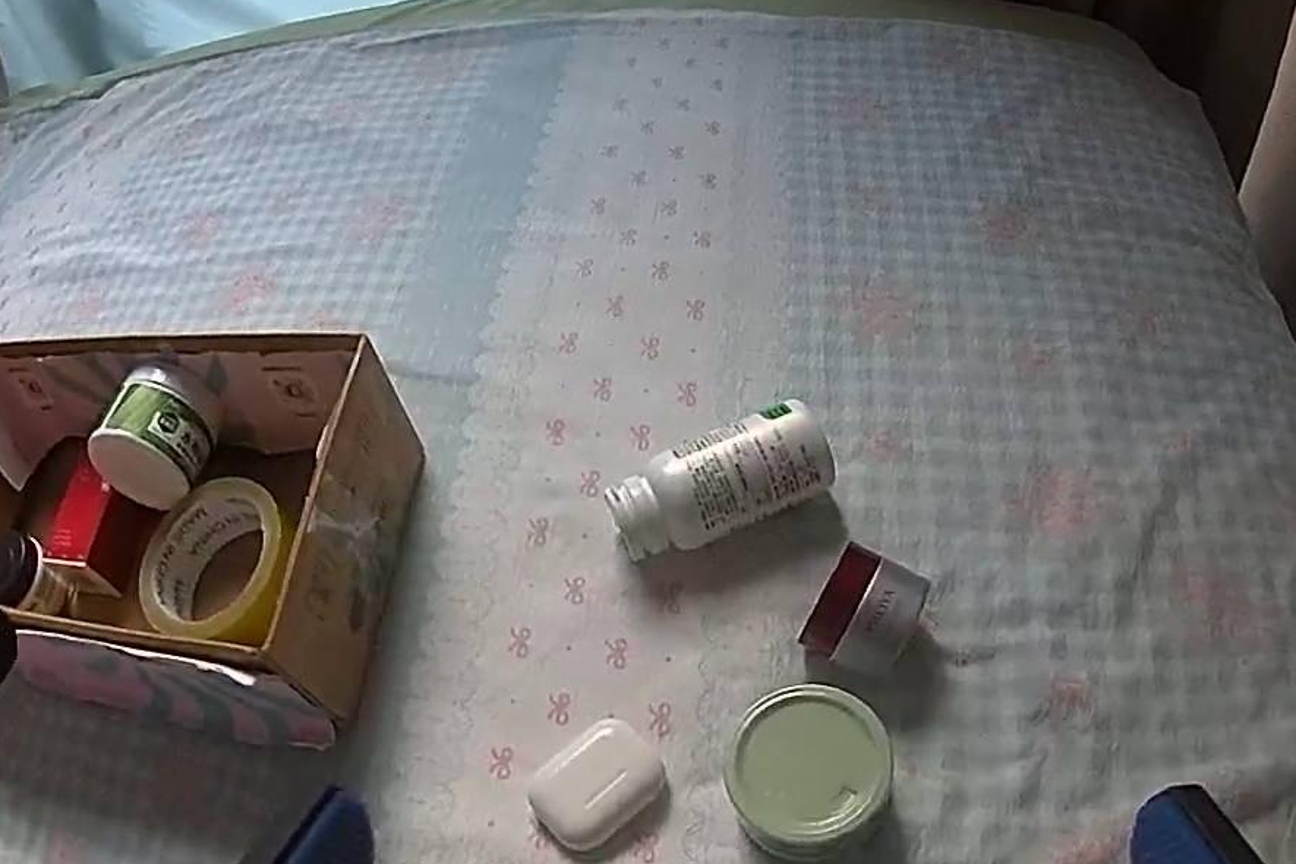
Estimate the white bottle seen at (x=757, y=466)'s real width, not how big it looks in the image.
~4.6 centimeters
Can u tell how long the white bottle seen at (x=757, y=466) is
~10.6 centimeters
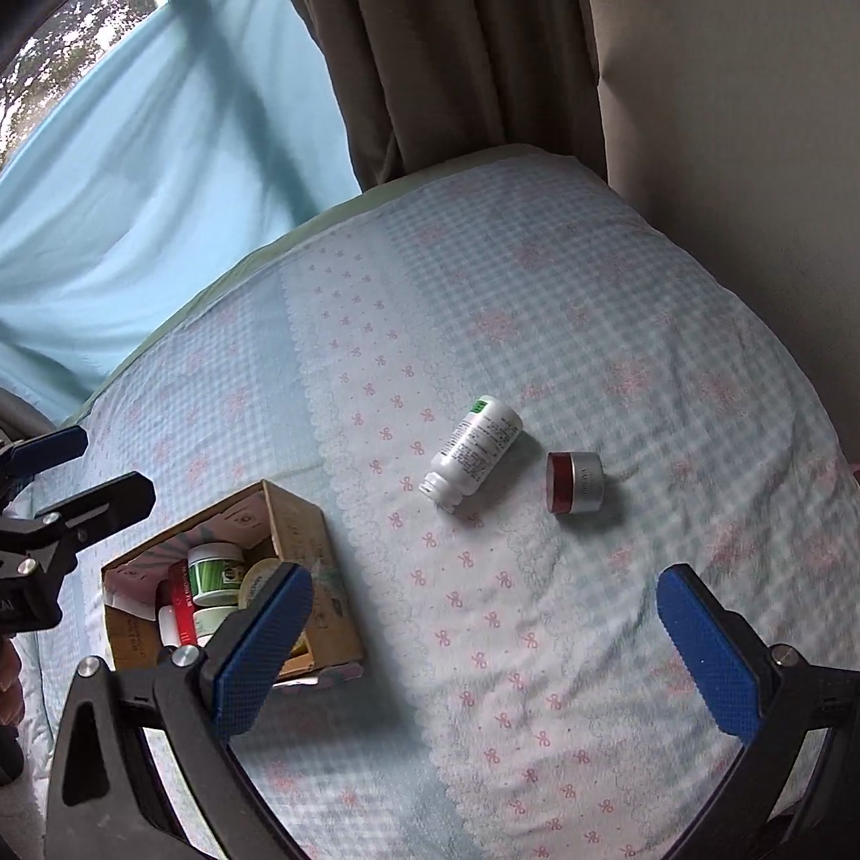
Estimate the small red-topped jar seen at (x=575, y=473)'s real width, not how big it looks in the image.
~4.7 centimeters
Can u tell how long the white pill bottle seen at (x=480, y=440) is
~10.4 centimeters
